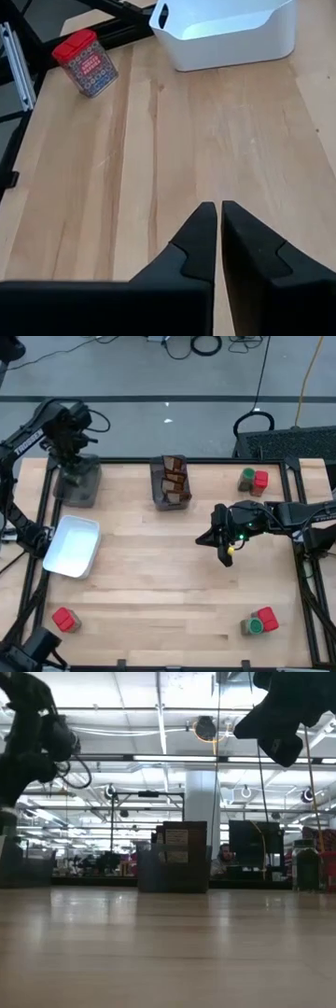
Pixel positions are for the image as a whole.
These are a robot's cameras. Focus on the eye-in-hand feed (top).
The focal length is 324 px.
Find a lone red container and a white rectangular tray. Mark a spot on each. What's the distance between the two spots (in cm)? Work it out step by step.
Lone red container: at (86, 62), depth: about 49.0 cm
White rectangular tray: at (229, 22), depth: about 53.0 cm
Offset in the image plane: about 23.7 cm
Depth offset = 53.0 - 49.0 = 4.0 cm
Total distance = sqrt(offset in the image plane^2 + depth offset^2) = sqrt(23.7^2 + 4.0^2) = 24.0 cm
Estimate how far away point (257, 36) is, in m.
0.41
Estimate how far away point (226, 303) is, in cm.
27.7
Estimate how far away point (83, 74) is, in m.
0.49
